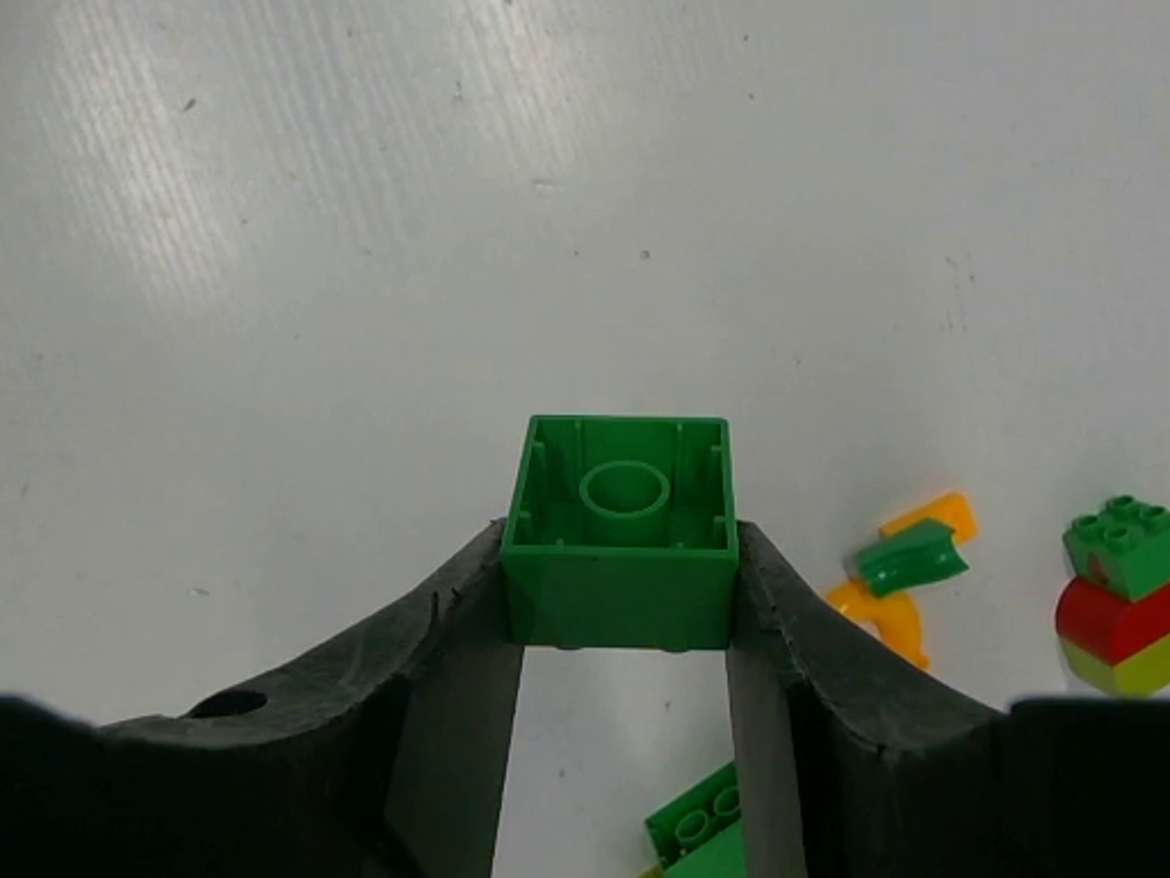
The distance between the camera and the square green lego located at (621, 537) comes out to 0.128 m.
The width across the square green lego located at (621, 537) works out to 0.033 m.
